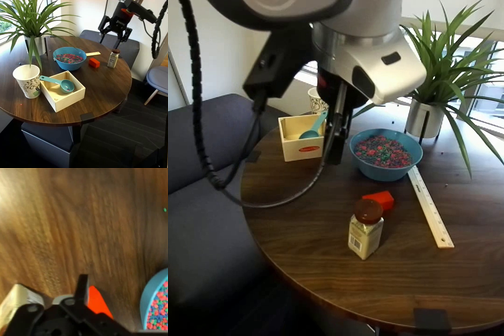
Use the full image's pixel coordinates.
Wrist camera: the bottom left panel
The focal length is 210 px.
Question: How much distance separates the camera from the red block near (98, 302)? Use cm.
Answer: 31.1 centimetres

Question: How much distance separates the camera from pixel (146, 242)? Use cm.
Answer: 33.6 centimetres

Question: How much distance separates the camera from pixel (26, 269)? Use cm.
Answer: 29.5 centimetres

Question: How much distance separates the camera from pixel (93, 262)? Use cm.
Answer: 31.9 centimetres

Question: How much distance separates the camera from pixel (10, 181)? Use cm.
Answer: 27.0 centimetres

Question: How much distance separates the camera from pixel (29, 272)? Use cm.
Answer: 29.7 centimetres

